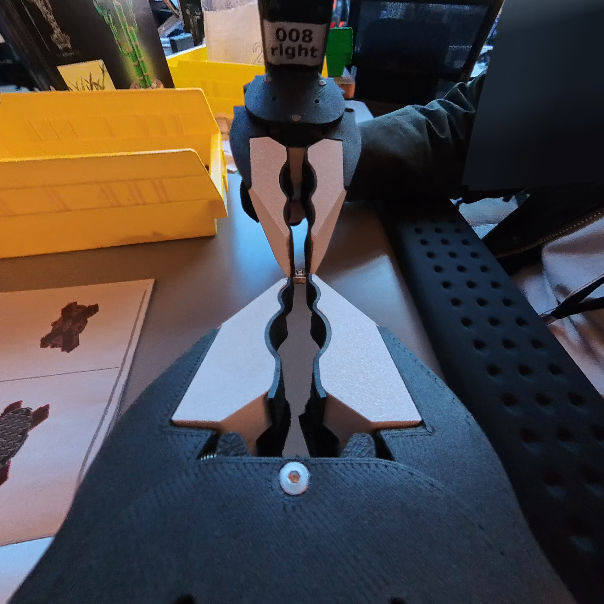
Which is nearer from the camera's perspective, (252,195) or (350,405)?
(350,405)

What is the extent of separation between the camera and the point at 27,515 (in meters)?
0.145

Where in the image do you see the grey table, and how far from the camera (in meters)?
(202,271), 0.275 meters

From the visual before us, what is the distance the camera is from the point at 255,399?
0.227 ft

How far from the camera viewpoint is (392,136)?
291 mm

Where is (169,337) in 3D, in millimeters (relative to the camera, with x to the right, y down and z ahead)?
(-116, 31, 222)

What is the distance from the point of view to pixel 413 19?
31.17 inches

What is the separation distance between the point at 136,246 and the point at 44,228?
3.11 inches

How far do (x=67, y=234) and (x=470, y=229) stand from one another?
1.472ft

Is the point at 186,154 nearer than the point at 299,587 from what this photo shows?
No

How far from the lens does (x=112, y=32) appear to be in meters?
0.370

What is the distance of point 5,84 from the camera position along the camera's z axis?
1655mm

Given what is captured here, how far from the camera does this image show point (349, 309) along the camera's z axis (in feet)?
0.344

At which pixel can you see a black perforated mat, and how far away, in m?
[490, 327], 0.211 m

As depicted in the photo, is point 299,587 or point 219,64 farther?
point 219,64

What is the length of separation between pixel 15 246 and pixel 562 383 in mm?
511

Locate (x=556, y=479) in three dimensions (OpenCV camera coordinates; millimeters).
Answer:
(147, 103, 146)

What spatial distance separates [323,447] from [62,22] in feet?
1.904

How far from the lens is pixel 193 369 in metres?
0.079
